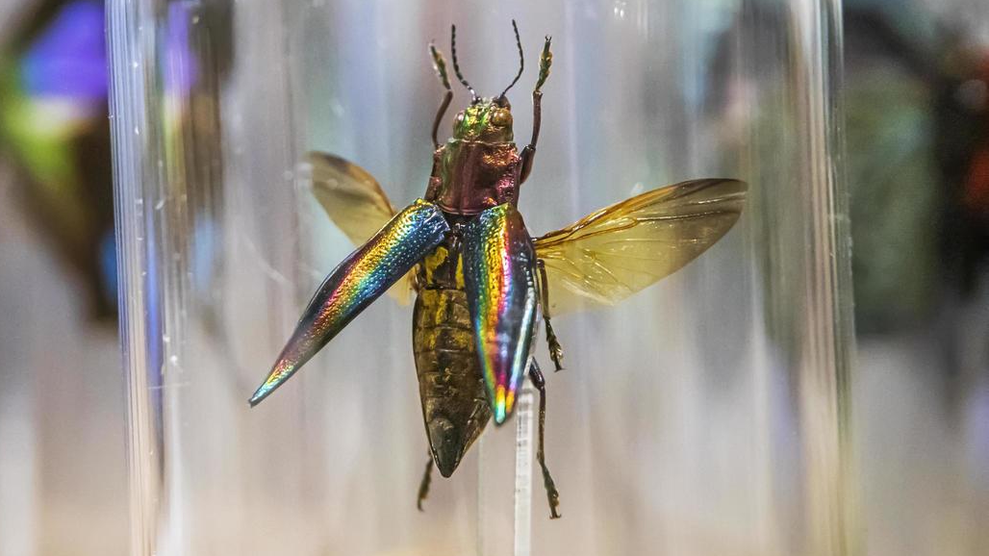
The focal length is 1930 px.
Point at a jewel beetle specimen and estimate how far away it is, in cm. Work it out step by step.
Location: (489, 263)
Edge pixels: (251, 398), (743, 183)
Apparent span = sqrt((743 - 251)^2 + (398 - 183)^2) = 537 px
True span: about 5.6 cm
Depth = focal length * true span / apparent span = 1930 * 5.6 / 537 = 20.1 cm
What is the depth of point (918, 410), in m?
0.26
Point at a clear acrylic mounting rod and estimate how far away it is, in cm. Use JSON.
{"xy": [522, 479], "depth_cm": 22.3}
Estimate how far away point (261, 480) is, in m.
0.23
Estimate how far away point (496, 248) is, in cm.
19.6
